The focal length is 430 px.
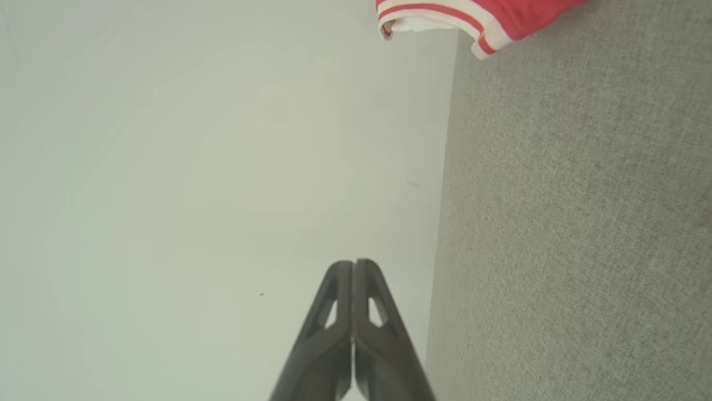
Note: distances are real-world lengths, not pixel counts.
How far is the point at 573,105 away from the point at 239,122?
0.433 meters

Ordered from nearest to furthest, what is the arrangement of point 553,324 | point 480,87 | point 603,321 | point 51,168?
point 603,321 < point 553,324 < point 480,87 < point 51,168

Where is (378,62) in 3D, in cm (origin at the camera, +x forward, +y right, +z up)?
(56.3, 2.9, 17.2)

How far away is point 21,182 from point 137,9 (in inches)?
10.07

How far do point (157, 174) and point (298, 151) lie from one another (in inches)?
7.07

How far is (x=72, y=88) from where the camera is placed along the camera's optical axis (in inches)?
20.74

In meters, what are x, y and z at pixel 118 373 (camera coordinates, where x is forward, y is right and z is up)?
(0.611, -0.357, -0.259)

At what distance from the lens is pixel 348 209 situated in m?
0.597

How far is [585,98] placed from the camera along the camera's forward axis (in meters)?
0.203

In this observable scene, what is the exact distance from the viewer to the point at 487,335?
298 millimetres

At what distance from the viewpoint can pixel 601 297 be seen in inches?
7.12

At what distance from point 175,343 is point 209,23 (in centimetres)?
43.5

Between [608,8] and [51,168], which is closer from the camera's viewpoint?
[608,8]

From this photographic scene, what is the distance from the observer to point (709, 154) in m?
0.136

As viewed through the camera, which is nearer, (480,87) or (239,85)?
(480,87)

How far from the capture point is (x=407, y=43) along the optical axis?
556 mm

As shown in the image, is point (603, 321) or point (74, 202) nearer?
point (603, 321)

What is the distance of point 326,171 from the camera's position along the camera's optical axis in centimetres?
58.5

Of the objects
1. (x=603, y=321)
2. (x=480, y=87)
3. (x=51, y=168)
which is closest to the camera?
(x=603, y=321)

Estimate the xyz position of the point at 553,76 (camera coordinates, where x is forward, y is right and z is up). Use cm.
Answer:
(23.2, 10.5, 6.5)

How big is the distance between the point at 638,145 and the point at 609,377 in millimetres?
98

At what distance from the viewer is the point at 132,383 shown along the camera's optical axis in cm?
61.7

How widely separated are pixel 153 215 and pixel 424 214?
36.7 centimetres
